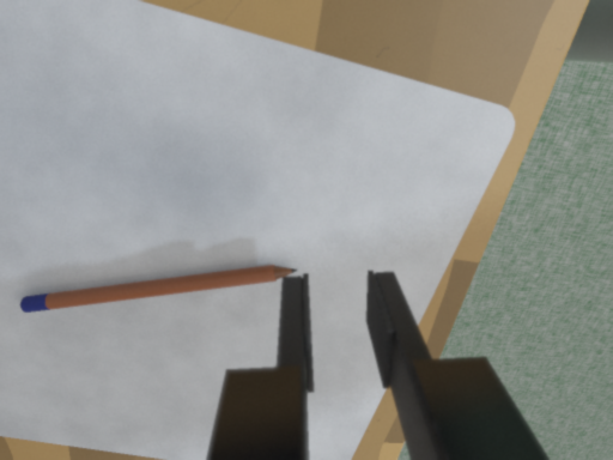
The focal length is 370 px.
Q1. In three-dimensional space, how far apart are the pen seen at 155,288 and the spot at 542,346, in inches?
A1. Best guess: 60.4 inches.

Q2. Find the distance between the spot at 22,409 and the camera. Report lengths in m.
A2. That's 0.236 meters.

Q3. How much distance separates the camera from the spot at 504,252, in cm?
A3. That's 116.7 centimeters.

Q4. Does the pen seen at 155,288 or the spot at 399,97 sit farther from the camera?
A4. The pen seen at 155,288 is the more distant one.

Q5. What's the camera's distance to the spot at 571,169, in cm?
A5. About 105.0 centimeters from the camera.

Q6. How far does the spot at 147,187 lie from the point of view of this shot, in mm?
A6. Looks like 172 millimeters.

